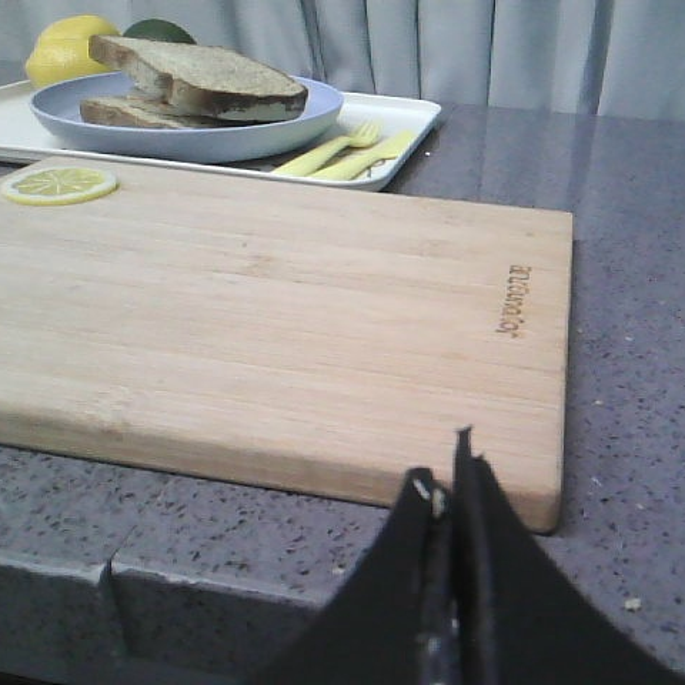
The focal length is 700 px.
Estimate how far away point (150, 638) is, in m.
0.20
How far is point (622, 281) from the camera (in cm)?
37.4
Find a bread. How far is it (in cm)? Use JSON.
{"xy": [201, 79], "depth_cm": 48.9}
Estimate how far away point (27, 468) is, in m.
0.23
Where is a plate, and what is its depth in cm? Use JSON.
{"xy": [56, 103], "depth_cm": 54.7}
